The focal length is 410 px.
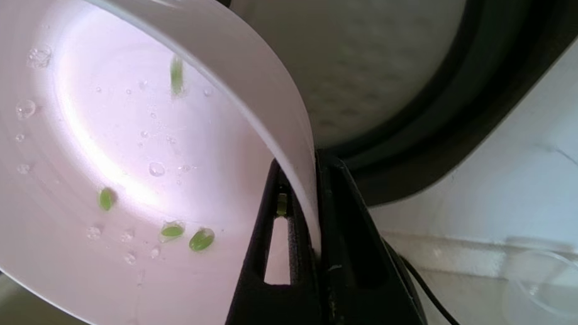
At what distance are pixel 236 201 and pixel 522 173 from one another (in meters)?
0.38

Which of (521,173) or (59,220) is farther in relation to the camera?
(521,173)

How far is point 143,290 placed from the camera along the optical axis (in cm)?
15.6

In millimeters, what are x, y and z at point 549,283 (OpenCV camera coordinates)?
(312, 145, 494)

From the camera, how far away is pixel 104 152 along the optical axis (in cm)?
16.3

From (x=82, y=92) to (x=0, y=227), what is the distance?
0.183 feet

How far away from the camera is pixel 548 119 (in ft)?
1.31

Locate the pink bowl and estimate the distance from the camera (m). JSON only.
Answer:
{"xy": [53, 161], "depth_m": 0.152}

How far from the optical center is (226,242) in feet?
0.56

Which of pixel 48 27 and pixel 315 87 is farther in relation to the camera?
pixel 315 87

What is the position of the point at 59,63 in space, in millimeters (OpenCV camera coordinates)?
(-81, -35, 140)

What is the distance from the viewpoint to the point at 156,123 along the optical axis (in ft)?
0.51

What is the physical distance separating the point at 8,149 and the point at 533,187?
0.47 m

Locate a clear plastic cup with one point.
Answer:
[550,293]

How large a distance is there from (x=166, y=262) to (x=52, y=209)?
0.05 m

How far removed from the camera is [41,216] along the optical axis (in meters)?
0.15

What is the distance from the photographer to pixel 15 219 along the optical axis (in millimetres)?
139

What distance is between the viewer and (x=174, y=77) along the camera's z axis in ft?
0.47

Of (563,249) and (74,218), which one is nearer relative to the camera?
(74,218)
